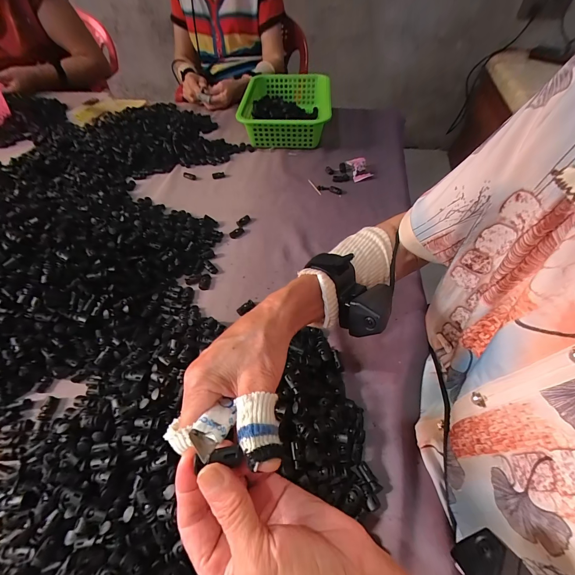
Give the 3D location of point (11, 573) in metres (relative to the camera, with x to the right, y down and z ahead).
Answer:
(-0.253, 0.262, 0.267)

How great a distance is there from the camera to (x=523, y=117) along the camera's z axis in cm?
20.2

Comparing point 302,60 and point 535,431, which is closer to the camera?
point 535,431

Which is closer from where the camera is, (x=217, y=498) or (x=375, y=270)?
(x=217, y=498)

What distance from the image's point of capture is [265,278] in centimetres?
48.1

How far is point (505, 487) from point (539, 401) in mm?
83

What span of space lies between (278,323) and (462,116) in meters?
1.786

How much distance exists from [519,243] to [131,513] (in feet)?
1.300

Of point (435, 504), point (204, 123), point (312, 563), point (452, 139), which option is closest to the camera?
point (312, 563)

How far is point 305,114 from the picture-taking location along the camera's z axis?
0.849 metres

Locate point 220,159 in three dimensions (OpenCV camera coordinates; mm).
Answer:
(-162, -309, 704)

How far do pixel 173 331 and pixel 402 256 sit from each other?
0.316 meters

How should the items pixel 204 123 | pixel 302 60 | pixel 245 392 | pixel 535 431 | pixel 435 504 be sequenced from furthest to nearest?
pixel 302 60, pixel 204 123, pixel 435 504, pixel 535 431, pixel 245 392

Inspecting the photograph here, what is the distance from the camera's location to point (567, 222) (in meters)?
0.191

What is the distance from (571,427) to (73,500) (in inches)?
15.91

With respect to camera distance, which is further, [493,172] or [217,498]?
[493,172]

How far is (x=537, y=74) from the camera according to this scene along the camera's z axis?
116.8 centimetres

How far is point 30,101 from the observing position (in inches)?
33.28

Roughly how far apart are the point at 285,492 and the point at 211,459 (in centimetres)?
6.5

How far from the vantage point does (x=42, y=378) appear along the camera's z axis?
37.5 centimetres

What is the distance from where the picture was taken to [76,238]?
0.435 m

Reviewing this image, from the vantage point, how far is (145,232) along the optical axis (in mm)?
481

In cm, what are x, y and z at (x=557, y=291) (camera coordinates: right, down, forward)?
(17.6, 0.3, 19.0)
